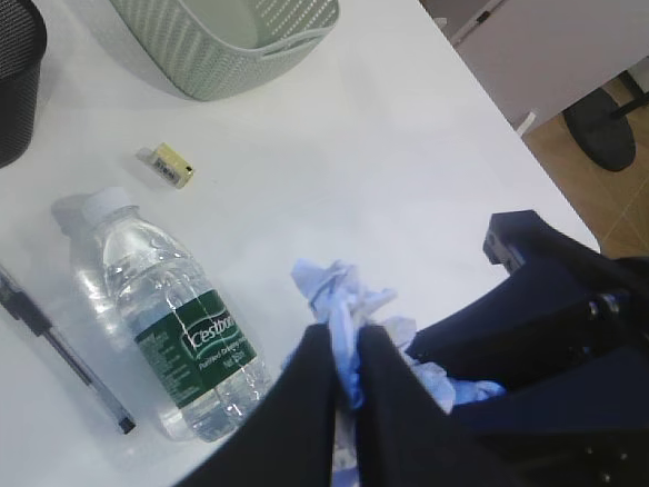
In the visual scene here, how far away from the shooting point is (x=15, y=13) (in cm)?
32.8

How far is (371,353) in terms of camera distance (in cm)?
10.1

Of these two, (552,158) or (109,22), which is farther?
(552,158)

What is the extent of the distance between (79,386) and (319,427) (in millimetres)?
323

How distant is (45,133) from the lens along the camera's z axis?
0.402 metres

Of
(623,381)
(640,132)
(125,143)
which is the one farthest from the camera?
(640,132)

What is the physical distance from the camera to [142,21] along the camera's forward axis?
43.6 cm

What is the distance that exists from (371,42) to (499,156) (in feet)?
0.688

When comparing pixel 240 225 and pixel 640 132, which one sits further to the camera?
pixel 640 132

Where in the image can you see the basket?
[219,23]

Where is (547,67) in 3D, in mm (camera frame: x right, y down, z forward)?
(672, -532, 1627)

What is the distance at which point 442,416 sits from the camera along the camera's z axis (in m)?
0.082

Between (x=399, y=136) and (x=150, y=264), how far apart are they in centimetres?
33.3

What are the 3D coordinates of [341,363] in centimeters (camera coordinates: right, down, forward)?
(0.3, 2.2, 10.1)

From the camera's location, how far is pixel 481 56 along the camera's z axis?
5.562ft

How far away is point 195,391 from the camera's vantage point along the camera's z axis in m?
0.343

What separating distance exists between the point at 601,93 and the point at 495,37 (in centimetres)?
95.7

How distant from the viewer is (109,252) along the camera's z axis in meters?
0.366
